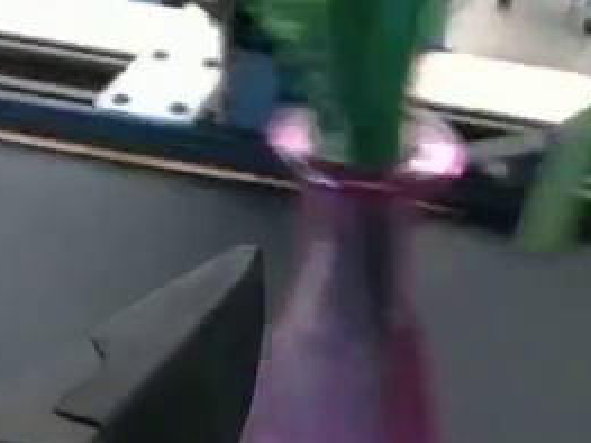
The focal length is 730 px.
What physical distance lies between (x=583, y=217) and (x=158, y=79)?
23.3cm

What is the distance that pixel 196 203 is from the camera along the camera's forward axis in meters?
0.348

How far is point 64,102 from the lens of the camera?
381mm

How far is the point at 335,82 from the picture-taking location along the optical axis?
0.118 metres

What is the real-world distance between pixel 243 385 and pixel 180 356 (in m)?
0.025

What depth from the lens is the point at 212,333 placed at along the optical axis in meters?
0.084

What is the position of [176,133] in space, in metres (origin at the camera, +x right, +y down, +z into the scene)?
(-0.058, -0.044, 0.367)

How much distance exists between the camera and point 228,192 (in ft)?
1.164

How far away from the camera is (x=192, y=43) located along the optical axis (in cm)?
43.8

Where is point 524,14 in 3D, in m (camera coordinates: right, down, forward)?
(0.904, -0.816, 2.742)

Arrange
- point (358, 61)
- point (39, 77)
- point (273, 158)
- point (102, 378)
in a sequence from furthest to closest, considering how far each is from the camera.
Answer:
1. point (39, 77)
2. point (273, 158)
3. point (358, 61)
4. point (102, 378)

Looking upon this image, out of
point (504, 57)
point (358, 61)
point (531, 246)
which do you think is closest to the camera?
point (358, 61)

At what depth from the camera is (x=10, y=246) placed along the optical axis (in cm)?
32.0

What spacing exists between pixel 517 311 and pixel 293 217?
0.110m

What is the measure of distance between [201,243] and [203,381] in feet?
0.802

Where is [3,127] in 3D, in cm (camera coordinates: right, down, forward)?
(-14.7, -4.9, 38.7)

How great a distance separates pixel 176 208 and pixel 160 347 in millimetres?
273

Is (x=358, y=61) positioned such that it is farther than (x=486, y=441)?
No

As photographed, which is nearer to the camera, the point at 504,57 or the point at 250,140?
the point at 250,140

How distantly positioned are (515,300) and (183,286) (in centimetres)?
24.0

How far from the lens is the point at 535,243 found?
332mm

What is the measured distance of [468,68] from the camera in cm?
47.4
